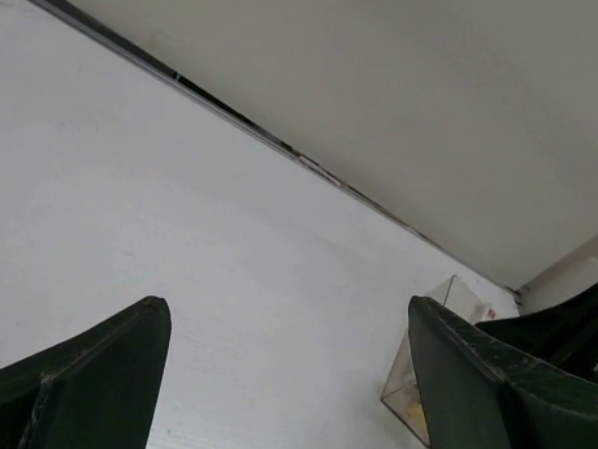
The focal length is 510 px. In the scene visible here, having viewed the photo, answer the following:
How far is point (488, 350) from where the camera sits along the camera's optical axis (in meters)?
0.097

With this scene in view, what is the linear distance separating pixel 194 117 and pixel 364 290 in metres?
0.301

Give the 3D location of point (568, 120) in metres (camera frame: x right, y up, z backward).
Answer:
(0.389, 0.150, -0.731)

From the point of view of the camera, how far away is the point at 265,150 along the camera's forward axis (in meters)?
0.693

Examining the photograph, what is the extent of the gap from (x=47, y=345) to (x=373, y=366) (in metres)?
0.344

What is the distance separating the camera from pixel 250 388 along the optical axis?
44.3cm

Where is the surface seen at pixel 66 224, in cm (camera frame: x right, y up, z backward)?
(-19.3, 0.0, -42.5)

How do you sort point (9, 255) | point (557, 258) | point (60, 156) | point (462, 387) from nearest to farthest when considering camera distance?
point (462, 387), point (9, 255), point (60, 156), point (557, 258)

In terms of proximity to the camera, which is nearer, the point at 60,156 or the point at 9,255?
the point at 9,255

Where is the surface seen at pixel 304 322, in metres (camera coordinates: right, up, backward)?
(0.006, -0.104, -0.539)

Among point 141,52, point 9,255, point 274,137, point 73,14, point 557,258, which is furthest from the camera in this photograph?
point 557,258

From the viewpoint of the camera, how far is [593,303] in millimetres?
410

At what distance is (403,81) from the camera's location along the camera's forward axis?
0.682 m

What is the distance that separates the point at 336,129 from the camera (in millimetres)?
732

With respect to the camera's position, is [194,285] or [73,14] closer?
[194,285]

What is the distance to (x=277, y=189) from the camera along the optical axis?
2.149 feet

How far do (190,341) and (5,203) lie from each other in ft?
0.599

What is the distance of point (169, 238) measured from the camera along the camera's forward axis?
0.487 meters

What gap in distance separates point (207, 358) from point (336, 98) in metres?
0.410

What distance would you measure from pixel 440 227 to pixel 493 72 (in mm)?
287

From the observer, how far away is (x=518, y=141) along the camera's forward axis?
0.754 m

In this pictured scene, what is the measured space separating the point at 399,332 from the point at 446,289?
0.298 ft

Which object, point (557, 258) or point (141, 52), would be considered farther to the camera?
point (557, 258)
